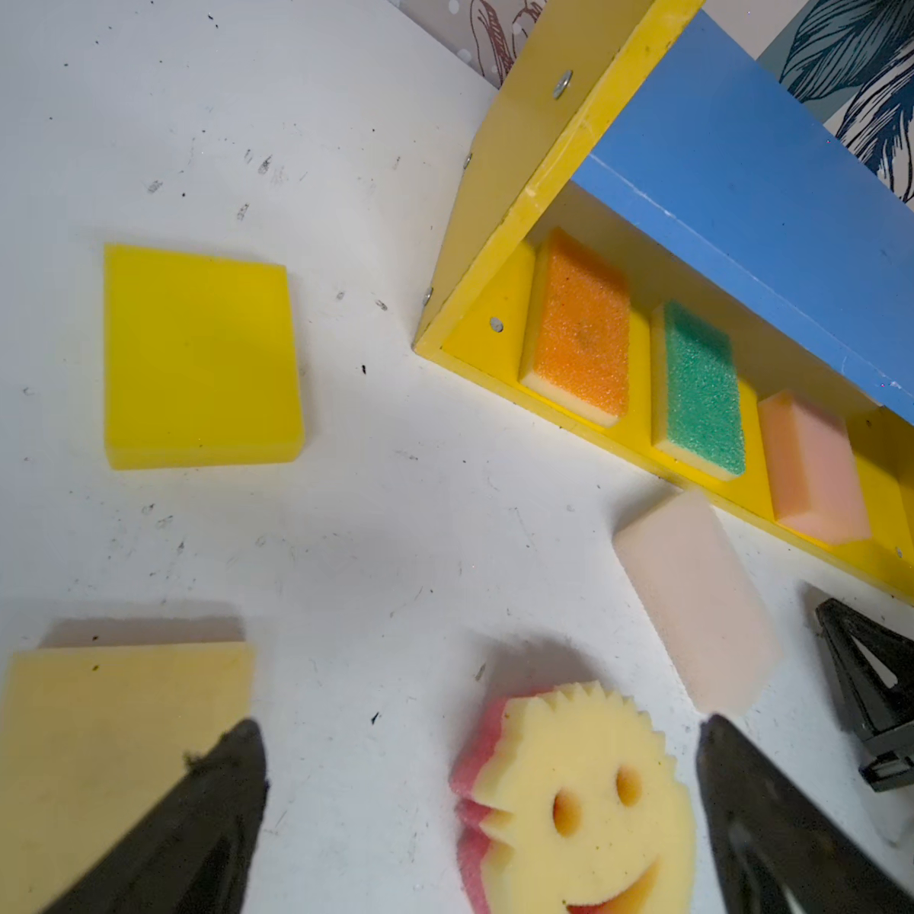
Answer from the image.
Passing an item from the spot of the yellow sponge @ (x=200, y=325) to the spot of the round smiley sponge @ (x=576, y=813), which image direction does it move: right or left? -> right
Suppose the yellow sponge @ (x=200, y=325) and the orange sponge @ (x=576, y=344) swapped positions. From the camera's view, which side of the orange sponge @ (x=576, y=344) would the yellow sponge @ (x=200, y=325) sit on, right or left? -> right
